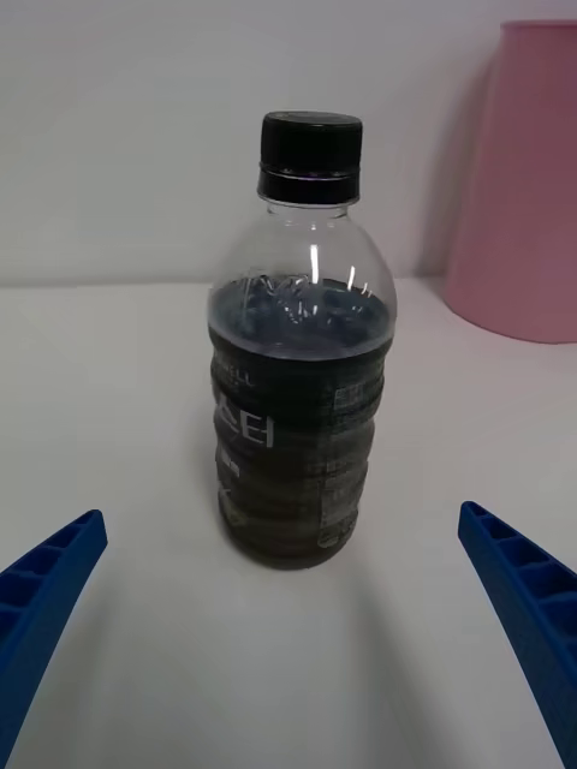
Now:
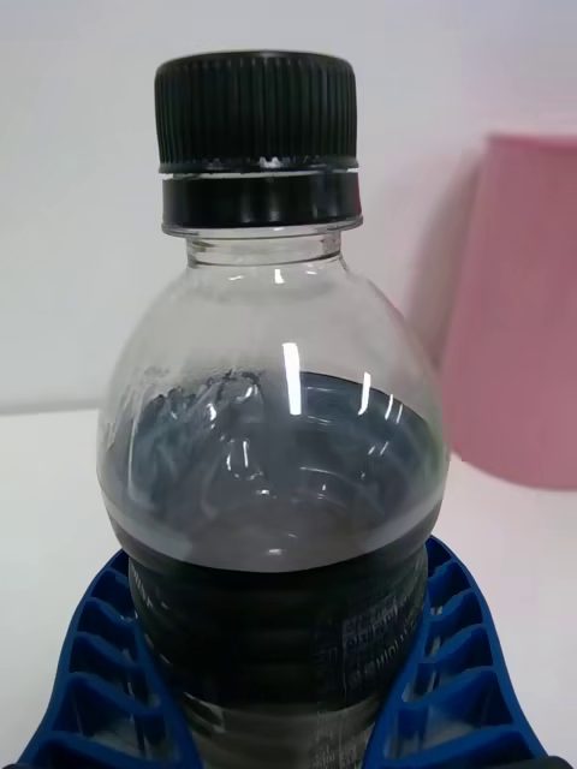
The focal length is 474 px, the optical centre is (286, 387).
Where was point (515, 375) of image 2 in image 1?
[517, 238]
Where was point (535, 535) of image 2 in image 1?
[527, 368]
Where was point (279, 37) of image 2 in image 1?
out of view
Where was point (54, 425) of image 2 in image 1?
[125, 292]
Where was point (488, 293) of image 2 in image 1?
[498, 166]
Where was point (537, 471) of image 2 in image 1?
[533, 325]
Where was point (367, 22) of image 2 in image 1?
out of view
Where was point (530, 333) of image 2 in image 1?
[532, 198]
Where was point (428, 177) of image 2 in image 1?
[452, 68]
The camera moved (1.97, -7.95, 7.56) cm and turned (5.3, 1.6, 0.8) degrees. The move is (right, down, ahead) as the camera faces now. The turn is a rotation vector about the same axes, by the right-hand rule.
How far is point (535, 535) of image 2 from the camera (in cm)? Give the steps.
In image 1: (527, 368)
Lens distortion: small
Corrected for the turn = (527, 368) rotated by (-5.3, -1.6, -0.8) degrees = (511, 409)
Shift in y = 409 − 535 = -126 px
Pixels from centre = 409 − 387 = 22 px
Depth = (focal length × move down − pixels from centre × move ahead) / shift = (474 × (-7.95) − 22 × 7.56) / (-126) = (-3768.3 − 166.32) / (-126) = -3934.62 / (-126) = 31.2 cm
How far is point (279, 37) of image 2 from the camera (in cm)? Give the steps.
In image 1: out of view, so can't triangulate
Depth ≈ 30.1 cm
